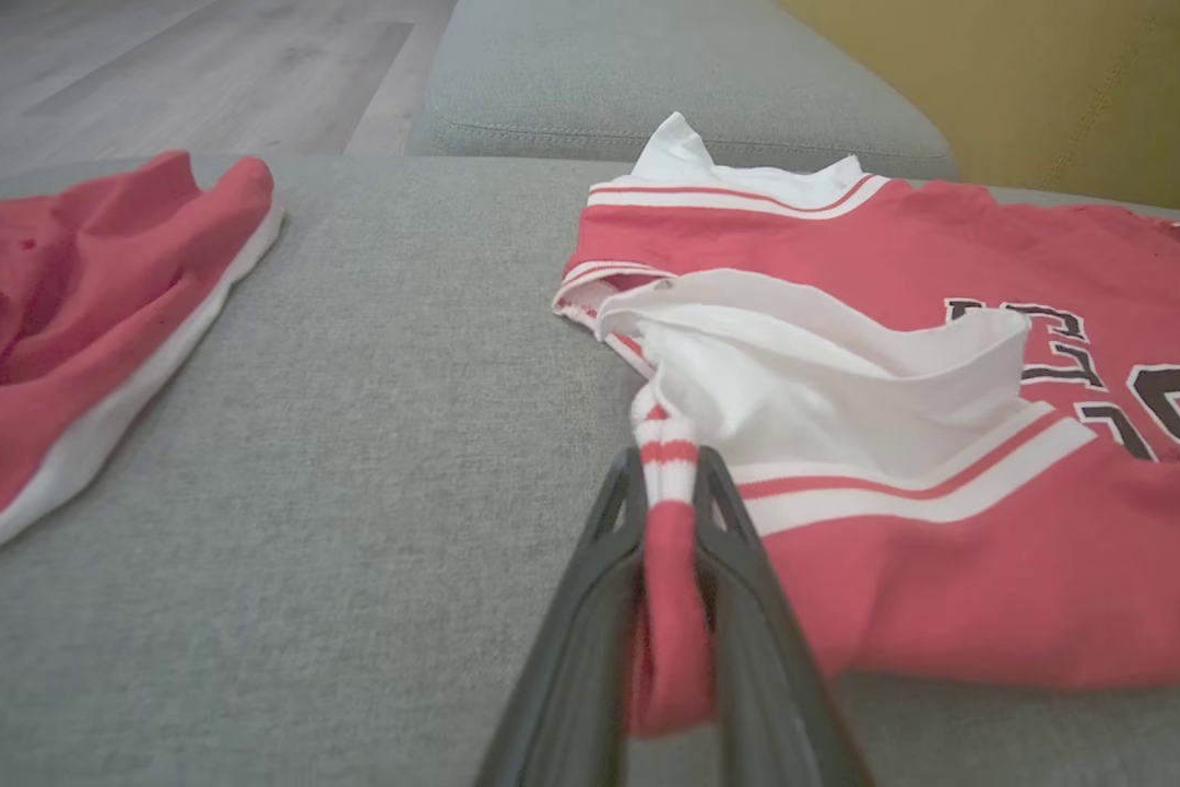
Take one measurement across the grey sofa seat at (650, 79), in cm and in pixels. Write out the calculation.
True span: about 49.5 cm
Opposite edges: (432, 70), (894, 91)
Span in the image = sqrt((894 - 432)^2 + (91 - 70)^2) = 462 px
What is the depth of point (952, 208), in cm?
26.1
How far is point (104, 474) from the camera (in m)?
0.135
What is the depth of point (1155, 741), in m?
0.123
